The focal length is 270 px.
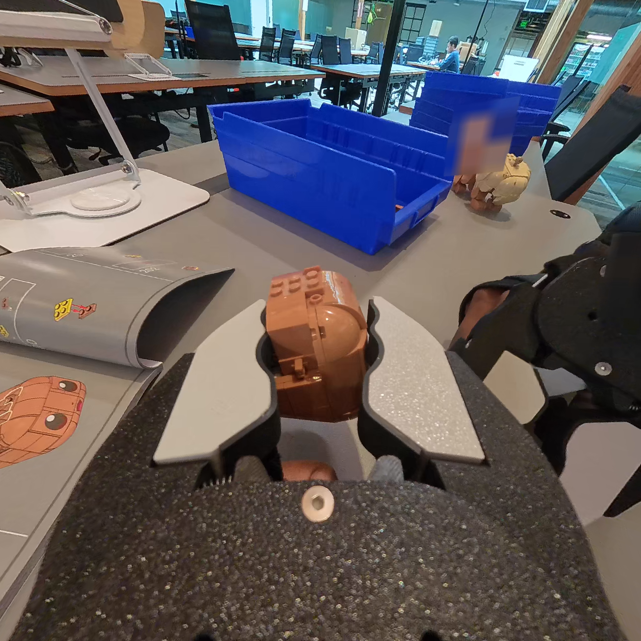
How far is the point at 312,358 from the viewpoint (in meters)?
0.103

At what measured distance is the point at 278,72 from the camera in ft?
7.370

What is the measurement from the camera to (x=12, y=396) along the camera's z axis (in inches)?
6.55

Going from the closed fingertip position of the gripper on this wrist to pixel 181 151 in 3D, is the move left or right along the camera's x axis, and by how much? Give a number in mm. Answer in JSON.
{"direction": "left", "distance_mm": 265}

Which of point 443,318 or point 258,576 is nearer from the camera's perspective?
point 258,576

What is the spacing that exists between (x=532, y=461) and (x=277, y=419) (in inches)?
2.42

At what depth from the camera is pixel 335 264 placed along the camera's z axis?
12.43 inches

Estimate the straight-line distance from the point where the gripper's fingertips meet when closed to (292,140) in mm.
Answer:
249

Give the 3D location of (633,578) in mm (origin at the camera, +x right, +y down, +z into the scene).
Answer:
(169, 140, 146)

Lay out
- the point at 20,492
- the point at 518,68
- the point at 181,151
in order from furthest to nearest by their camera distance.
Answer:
1. the point at 518,68
2. the point at 181,151
3. the point at 20,492

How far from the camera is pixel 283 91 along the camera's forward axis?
8.086 ft

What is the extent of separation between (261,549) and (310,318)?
6.9 cm

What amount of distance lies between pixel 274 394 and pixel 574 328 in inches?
5.26

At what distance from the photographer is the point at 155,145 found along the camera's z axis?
1.777 m

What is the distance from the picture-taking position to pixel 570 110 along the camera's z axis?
13.311 ft

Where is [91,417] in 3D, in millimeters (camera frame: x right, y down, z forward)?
(-140, 59, 164)

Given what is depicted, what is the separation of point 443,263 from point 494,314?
23.9 centimetres

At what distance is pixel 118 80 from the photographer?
126.8cm

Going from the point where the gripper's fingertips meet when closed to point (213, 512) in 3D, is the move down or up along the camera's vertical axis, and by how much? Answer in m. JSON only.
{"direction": "down", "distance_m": 0.044}

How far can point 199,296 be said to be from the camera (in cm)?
25.6

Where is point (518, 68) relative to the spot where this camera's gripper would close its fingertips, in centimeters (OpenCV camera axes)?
(304.7, -386.7, 399.0)

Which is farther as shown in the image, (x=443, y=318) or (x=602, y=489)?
(x=443, y=318)

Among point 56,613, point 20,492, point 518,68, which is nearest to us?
point 56,613

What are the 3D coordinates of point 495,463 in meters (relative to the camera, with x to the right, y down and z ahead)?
(0.039, 0.032, 0.060)

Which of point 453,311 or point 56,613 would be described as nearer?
point 56,613

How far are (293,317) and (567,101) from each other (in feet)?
14.198
